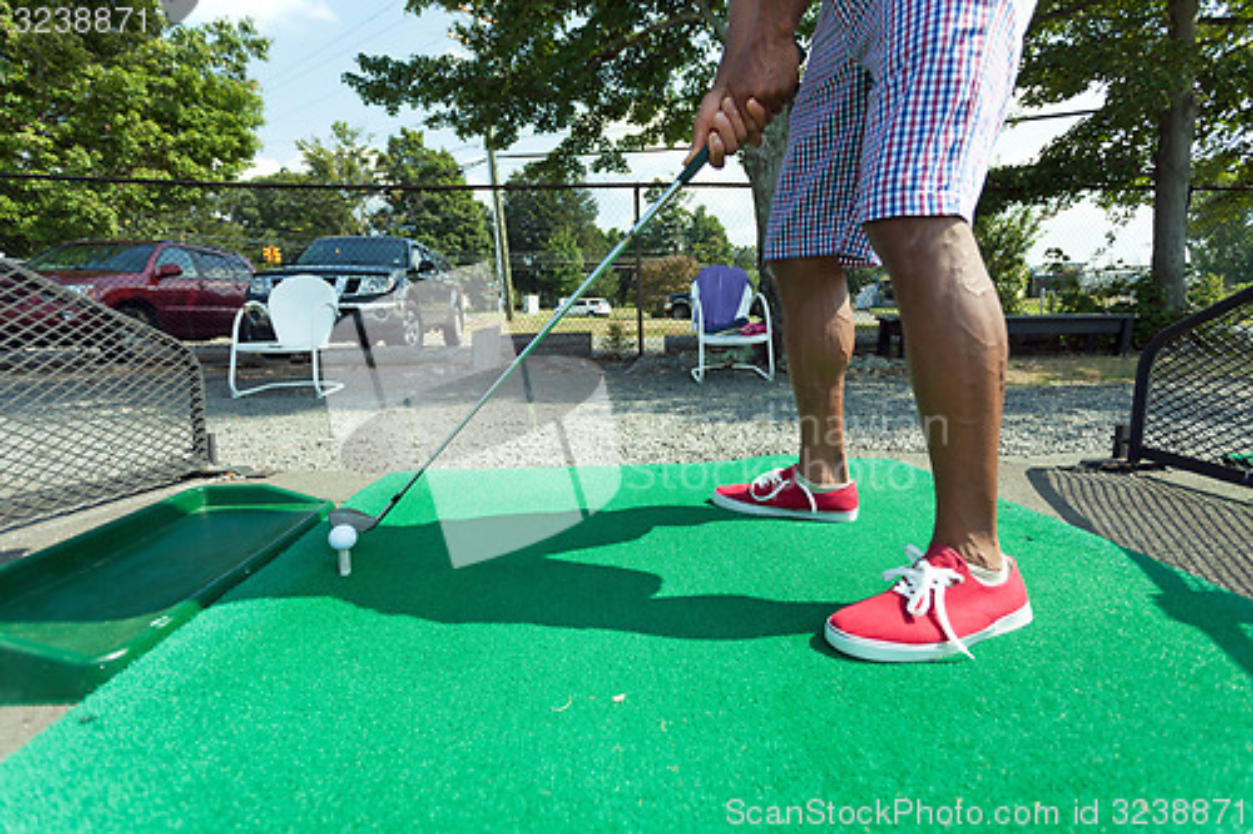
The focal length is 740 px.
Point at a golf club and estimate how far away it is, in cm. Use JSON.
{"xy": [537, 339], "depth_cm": 118.6}
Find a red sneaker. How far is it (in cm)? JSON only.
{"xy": [930, 612], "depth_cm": 86.3}
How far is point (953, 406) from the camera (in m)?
0.871
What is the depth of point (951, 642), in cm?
84.3
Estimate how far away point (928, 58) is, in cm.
86.3
